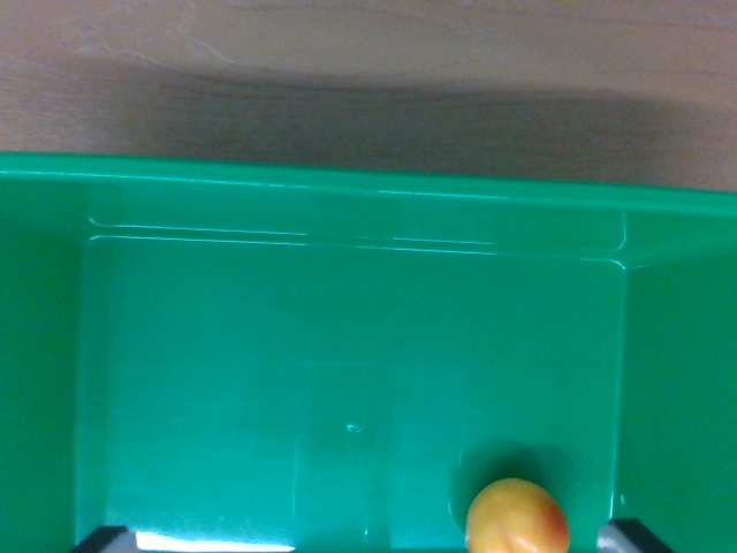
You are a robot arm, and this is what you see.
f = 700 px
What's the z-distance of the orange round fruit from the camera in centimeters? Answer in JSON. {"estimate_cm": 41.1}
